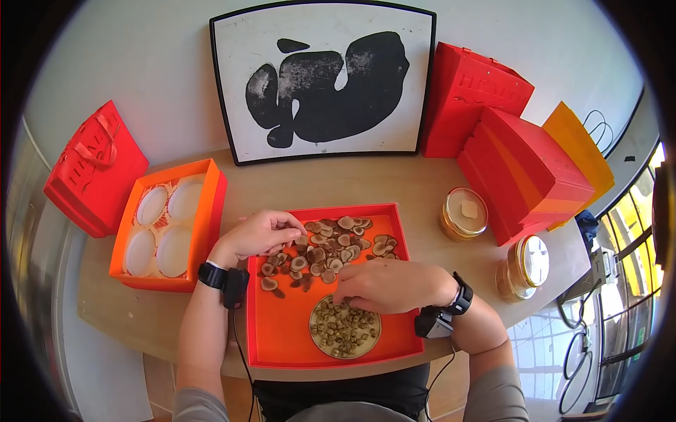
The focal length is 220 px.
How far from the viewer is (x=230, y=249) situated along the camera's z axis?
31.5 centimetres

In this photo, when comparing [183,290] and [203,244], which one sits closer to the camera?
[183,290]

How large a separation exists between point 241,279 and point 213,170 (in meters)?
0.28

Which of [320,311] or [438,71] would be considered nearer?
[320,311]

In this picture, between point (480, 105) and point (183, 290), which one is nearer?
point (183, 290)

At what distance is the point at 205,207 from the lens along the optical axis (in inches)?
15.31

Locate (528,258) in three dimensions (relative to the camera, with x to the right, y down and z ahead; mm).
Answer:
(392, 88, 315)

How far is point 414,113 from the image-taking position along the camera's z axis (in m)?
0.47

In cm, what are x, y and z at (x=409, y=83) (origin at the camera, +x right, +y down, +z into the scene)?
(16.4, -31.1, 41.8)

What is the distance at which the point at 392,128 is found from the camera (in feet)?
1.65

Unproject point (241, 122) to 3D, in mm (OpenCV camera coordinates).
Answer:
(-233, -223, 444)

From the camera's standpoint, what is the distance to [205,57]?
1.016ft

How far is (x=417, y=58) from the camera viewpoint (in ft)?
1.22

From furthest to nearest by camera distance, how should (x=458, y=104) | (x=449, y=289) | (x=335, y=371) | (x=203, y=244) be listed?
(x=458, y=104) > (x=203, y=244) > (x=335, y=371) > (x=449, y=289)

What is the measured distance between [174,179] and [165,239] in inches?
7.24

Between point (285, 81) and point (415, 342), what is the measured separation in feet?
1.93

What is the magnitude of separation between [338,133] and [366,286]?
1.250ft

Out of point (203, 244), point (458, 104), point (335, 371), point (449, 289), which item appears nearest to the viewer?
point (449, 289)

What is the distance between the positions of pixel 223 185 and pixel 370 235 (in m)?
0.38

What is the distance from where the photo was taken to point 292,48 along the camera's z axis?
1.113 ft

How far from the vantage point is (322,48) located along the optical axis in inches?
13.74

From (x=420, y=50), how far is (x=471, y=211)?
1.253ft

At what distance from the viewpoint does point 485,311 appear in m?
0.25
